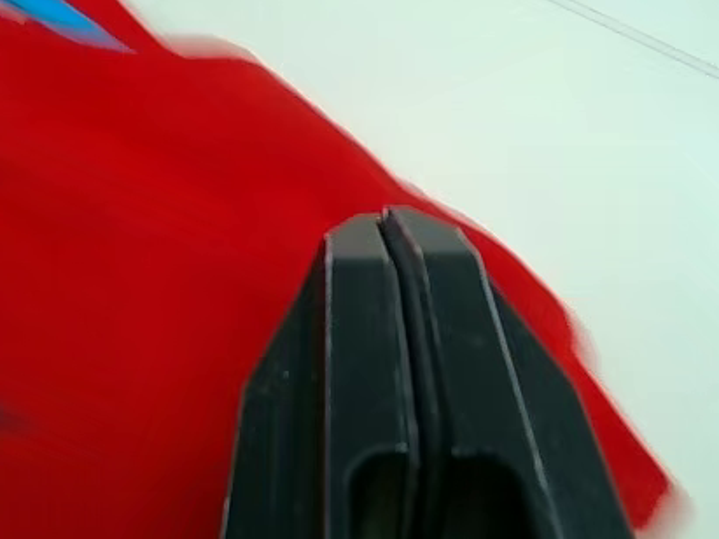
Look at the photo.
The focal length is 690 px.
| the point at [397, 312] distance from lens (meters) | 0.067 |
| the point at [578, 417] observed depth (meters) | 0.063 |
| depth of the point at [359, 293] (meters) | 0.069 |
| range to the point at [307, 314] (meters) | 0.071 |
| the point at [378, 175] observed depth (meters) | 0.157 |
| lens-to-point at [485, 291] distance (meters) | 0.071 |
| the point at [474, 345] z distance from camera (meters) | 0.065 |
